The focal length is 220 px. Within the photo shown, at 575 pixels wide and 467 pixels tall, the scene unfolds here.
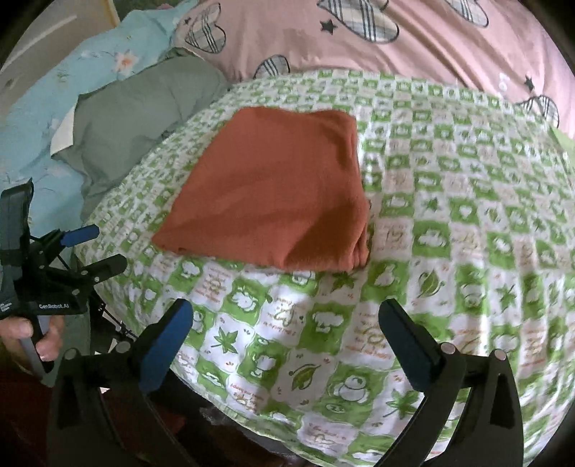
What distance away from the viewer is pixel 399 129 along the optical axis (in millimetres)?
317

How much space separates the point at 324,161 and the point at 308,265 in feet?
0.431

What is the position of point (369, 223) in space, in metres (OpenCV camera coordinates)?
(0.089, -0.014, 0.222)

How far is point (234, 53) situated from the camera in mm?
498

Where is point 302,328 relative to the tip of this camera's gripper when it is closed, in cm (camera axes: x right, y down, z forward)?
(1.4, 4.1, 4.8)

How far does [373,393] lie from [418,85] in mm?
582

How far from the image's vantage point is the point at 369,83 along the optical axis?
1.343ft

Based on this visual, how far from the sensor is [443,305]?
13.2cm

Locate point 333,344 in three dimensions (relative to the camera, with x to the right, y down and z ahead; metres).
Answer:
(0.037, 0.082, 0.153)

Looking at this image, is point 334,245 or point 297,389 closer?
point 297,389

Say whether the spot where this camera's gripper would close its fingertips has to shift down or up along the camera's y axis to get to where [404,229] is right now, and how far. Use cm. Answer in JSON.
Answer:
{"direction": "up", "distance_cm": 4.4}

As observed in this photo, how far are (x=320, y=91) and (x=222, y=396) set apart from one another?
1.871 ft

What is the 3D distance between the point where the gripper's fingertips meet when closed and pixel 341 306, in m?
0.066

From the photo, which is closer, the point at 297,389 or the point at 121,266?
the point at 297,389

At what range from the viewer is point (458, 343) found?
10.8cm

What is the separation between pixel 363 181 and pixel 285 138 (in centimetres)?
12.5

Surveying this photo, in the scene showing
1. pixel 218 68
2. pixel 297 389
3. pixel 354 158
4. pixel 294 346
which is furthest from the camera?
pixel 218 68

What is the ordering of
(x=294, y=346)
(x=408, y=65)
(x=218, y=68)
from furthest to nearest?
(x=218, y=68)
(x=408, y=65)
(x=294, y=346)

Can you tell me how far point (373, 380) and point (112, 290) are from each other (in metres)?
0.352

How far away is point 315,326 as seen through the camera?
0.563 ft

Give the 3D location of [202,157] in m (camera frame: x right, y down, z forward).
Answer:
(-0.121, -0.117, 0.296)

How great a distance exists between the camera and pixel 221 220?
0.749 ft

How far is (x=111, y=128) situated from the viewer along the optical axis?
39.3 centimetres

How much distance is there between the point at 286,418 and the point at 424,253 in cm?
18.0

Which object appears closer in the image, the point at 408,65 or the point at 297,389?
the point at 297,389

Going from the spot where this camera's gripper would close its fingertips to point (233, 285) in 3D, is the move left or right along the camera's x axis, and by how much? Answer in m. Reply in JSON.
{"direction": "left", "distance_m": 0.052}

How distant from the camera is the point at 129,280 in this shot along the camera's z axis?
246 mm
